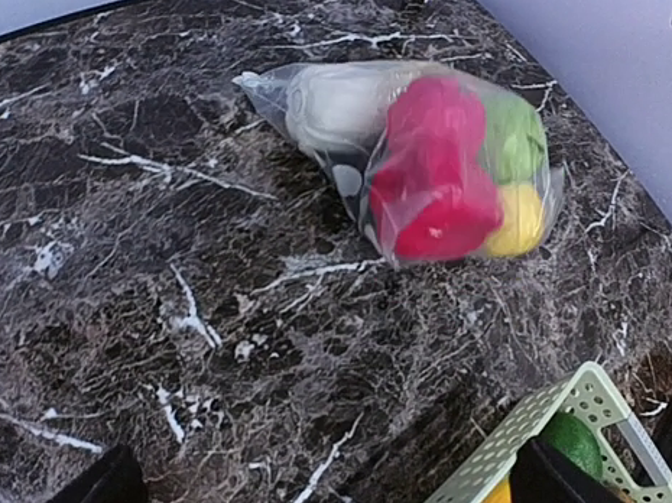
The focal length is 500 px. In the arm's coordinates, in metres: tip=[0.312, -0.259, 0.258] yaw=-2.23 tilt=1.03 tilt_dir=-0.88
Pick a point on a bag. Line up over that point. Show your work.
Bag: at (432, 153)
Where the gripper would land: (203, 486)
Offset right in the picture ≈ 0.123 m
Offset up in the picture ≈ 0.208 m
Picture right, in the arm's axes = (cos(yaw), sin(yaw)) = (cos(-2.23), sin(-2.23)) = (-0.612, -0.790)
Picture up, in the arm's axes = (-sin(yaw), cos(yaw)) = (0.790, -0.612)
Move = offset right × picture right + offset up × picture up = 0.123 × (-0.612, -0.790) + 0.208 × (0.790, -0.612) = (0.089, -0.224) m
Goal = tip + move = (0.312, -0.259) + (0.089, -0.224) = (0.401, -0.483) m
Distance to move = √(0.089² + (-0.224)²) = 0.241 m
Already lined up (within 0.02 m)? 0.241 ≥ 0.02, so no
